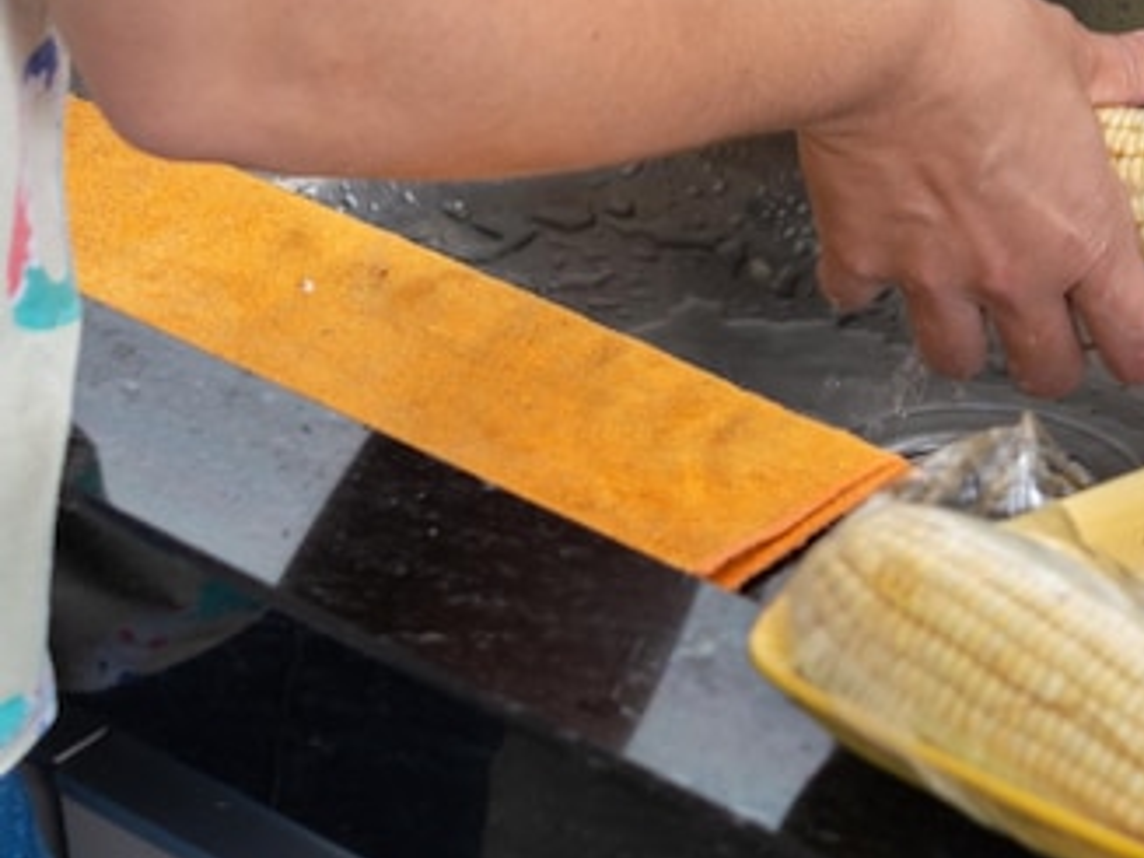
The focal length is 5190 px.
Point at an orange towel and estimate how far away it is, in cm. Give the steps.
Pixel: (460, 362)
Edges: (75, 194), (837, 516)
Size in pixels = √((837 - 75)² + (516 - 194)²) = 827 px
Real size ≈ 25.7 cm
Distance from the camera = focal length · real size / size in pixels = 5190 · 25.7 / 827 = 161.3 cm
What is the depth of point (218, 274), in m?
1.642
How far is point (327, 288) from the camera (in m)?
1.647
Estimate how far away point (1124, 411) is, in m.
1.898
